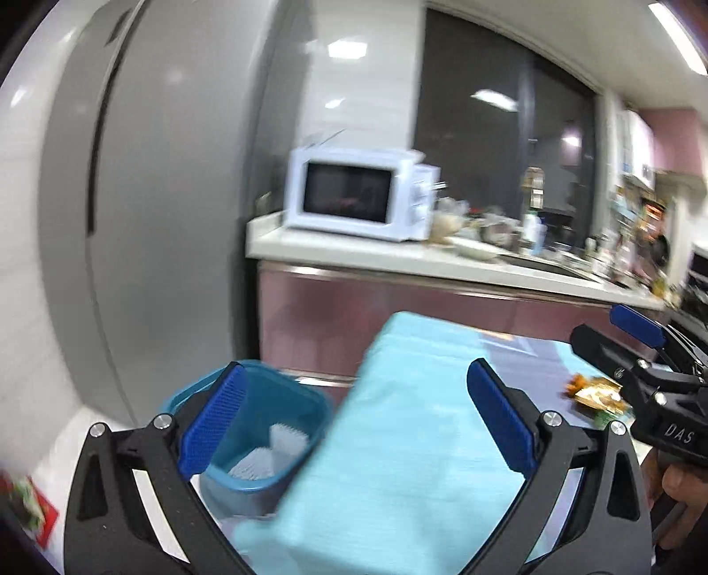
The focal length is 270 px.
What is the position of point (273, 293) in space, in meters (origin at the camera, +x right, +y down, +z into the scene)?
(-0.216, 0.015, 0.679)

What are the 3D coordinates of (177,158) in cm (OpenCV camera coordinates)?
(-44.0, -31.7, 50.4)

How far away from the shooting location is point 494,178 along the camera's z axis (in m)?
1.280

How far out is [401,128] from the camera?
110.5 centimetres

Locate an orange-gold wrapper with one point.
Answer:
[595,394]

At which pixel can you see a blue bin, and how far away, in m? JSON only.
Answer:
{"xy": [305, 400], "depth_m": 0.379}

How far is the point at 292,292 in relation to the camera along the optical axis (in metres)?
0.674

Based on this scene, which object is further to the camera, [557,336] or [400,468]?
[557,336]

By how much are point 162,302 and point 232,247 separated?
270mm

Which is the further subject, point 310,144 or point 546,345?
point 310,144

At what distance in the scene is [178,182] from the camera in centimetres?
52.5

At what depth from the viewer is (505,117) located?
3.838 feet

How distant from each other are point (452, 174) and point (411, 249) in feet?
2.498

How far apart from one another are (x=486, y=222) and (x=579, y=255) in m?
0.839

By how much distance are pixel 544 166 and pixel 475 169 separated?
562mm

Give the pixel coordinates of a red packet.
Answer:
(31,509)

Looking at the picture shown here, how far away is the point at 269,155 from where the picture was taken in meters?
0.799

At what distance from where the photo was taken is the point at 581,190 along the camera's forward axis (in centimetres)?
134.9

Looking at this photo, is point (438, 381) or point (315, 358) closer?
point (438, 381)

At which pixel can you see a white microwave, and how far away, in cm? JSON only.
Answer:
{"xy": [354, 197], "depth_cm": 78.6}

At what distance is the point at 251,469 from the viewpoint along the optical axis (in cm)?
35.8
